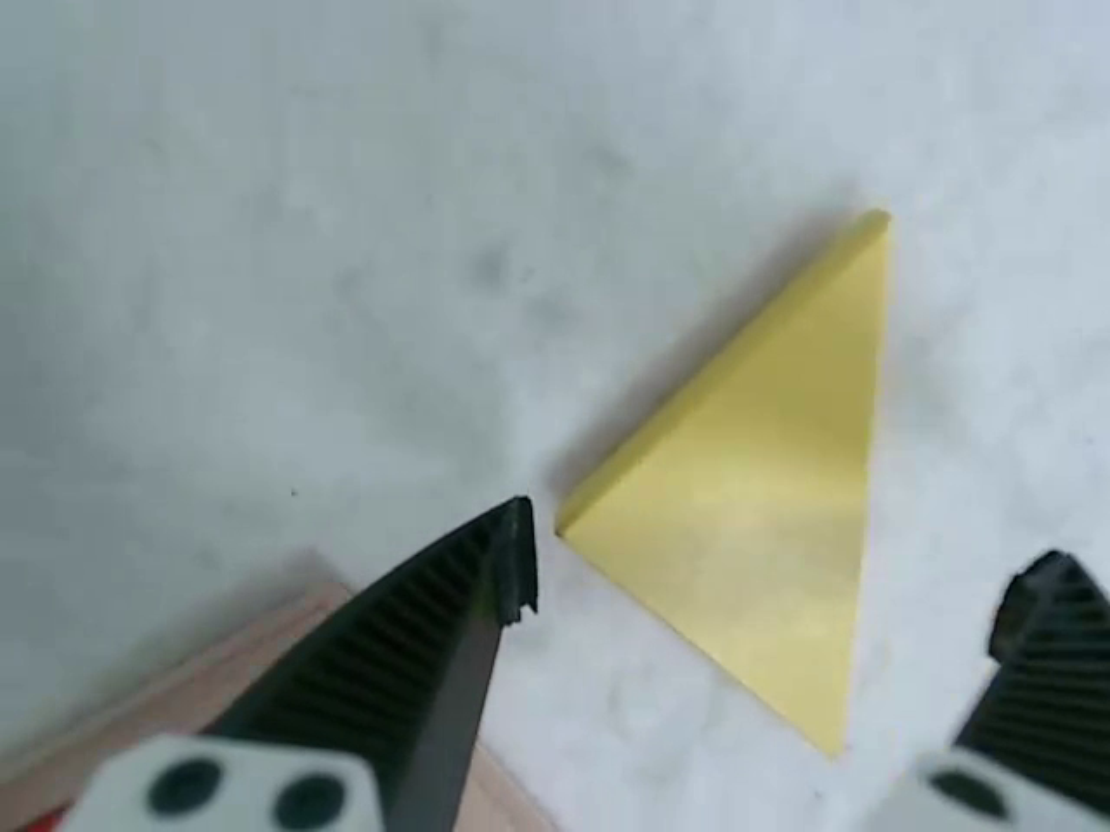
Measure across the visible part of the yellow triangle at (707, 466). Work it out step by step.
True size ≈ 4.5 cm
Opposite edges: (611, 457), (866, 483)
Size in pixels = sqrt((866 - 611)^2 + (483 - 457)^2) = 256 px
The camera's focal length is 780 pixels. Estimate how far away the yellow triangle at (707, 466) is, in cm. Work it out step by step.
Distance = focal length * true size / size in pixels = 780 * 4.5 / 256 = 13.7 cm
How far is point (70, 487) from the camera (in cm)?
13.8
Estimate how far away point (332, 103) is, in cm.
11.6
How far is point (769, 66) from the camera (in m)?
0.115
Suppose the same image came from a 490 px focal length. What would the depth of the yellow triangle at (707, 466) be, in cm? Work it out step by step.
Distance = focal length * true size / size in pixels = 490 * 4.5 / 256 = 8.6 cm
